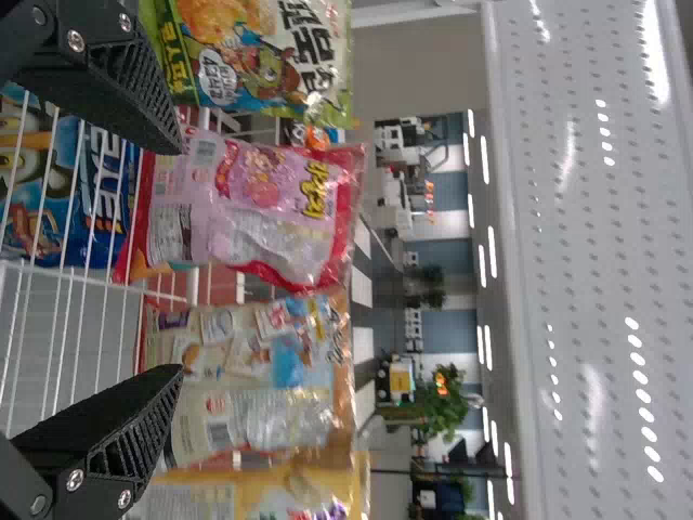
1. Work out how far the spot at <223, 452> is from the camera's viewpoint.
(A) 52.2 cm
(B) 109.7 cm
(C) 75.7 cm
(D) 36.0 cm
(D) 36.0 cm
2. the depth at the spot at <665, 416>?
(A) 36.4 cm
(B) 20.8 cm
(A) 36.4 cm
3. What's the depth to the spot at <643, 494>?
(A) 19.8 cm
(B) 35.5 cm
(C) 63.8 cm
(B) 35.5 cm
4. How far is the spot at <550, 444> from where the picture was taken?
(A) 17.8 cm
(B) 37.5 cm
(C) 12.3 cm
(D) 25.9 cm
(B) 37.5 cm
5. Give me the depth of the spot at <47, 128>.
(A) 67.8 cm
(B) 111.8 cm
(C) 41.1 cm
(C) 41.1 cm
